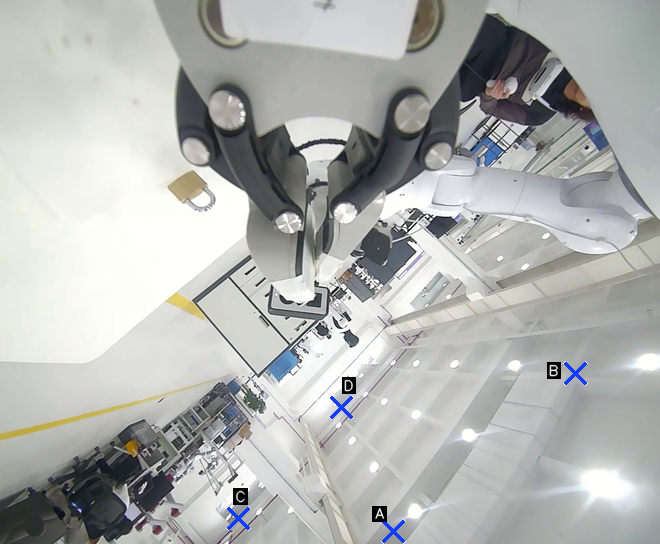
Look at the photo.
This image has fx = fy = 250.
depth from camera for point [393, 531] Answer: 256 centimeters.
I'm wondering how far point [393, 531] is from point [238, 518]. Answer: 368 centimeters.
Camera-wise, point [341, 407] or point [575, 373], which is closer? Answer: Point [575, 373].
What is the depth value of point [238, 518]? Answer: 445 centimeters.
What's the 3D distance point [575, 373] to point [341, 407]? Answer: 419 centimeters.
